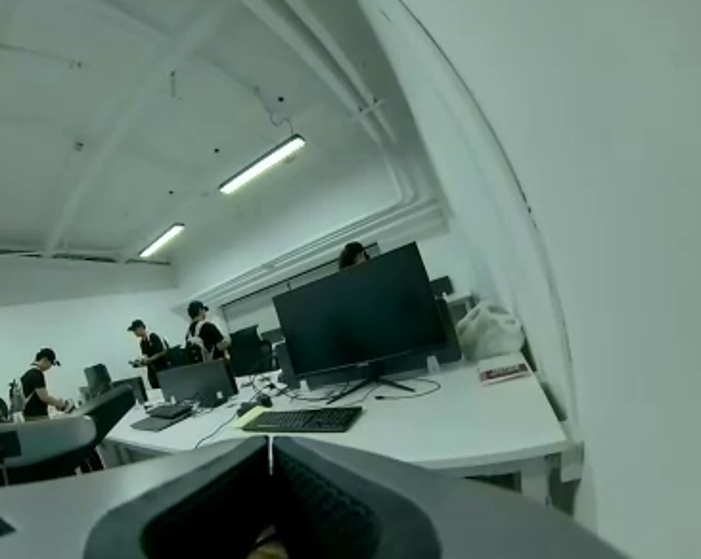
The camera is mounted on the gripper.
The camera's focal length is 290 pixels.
### Could you estimate how far the spot at pixel 272,198 is from the camera, in meters? Answer in JSON.
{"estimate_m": 4.37}

### Could you estimate how far the spot at pixel 10,234 is from the camera, in meters? Answer in JSON.
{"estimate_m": 2.48}

### Could you estimate how far the spot at pixel 443,286 is from the camera, in meters? Answer in JSON.
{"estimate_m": 3.86}

### Could you estimate how far the spot at pixel 418,414 is from the camera, in meters? Answer in JSON.
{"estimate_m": 0.74}

